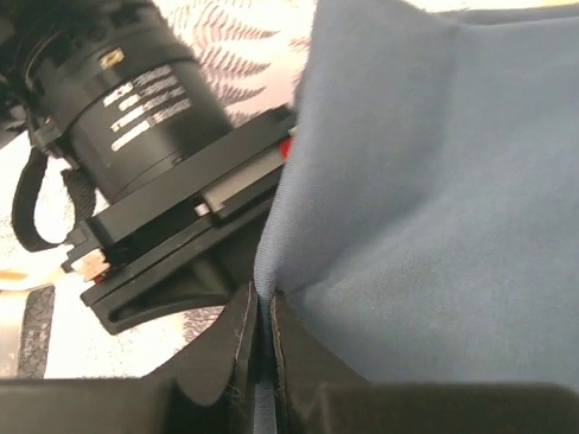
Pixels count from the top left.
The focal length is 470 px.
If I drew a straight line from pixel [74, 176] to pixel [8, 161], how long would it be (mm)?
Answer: 191
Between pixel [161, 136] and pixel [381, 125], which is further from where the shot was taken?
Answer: pixel [381, 125]
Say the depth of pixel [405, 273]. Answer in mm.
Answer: 176
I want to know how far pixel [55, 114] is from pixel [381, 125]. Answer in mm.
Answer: 121
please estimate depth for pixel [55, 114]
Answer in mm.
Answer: 151
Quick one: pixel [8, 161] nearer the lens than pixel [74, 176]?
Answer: No
